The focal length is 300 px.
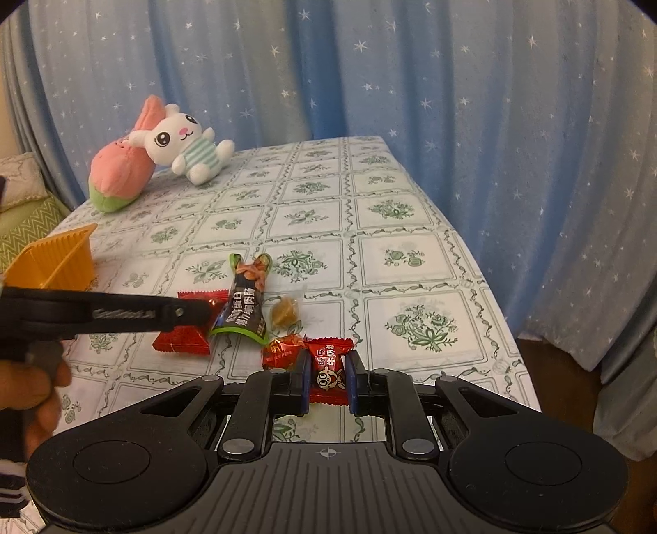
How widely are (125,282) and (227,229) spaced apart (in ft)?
0.48

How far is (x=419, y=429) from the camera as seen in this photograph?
6.2 cm

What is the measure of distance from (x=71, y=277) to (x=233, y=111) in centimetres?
63.1

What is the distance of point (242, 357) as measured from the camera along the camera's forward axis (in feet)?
0.73

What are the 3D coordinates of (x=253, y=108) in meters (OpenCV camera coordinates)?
(-0.199, -0.469, 0.707)

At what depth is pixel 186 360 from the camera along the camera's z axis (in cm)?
22.4

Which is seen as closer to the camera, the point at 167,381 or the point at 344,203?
the point at 167,381

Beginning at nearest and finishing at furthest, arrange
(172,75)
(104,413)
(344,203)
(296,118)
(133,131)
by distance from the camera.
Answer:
1. (104,413)
2. (344,203)
3. (133,131)
4. (296,118)
5. (172,75)

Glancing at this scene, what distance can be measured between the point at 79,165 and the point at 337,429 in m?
1.54

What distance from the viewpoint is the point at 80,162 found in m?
0.97

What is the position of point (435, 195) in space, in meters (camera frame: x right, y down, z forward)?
(0.285, -0.236, 0.760)

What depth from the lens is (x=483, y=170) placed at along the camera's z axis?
2.132 feet

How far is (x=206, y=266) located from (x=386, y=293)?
0.19 meters

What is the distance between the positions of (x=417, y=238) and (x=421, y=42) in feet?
1.80

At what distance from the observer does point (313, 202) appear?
0.39 meters

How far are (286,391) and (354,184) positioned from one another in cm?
37.6

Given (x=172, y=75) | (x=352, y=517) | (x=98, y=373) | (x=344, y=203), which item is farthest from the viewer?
(x=172, y=75)

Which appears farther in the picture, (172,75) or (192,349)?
(172,75)

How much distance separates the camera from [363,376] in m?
0.10

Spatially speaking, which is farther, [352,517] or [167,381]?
[167,381]

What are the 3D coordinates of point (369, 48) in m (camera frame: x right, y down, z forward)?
(0.092, -0.524, 0.532)

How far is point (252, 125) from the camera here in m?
0.73

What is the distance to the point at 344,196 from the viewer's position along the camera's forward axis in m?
0.39
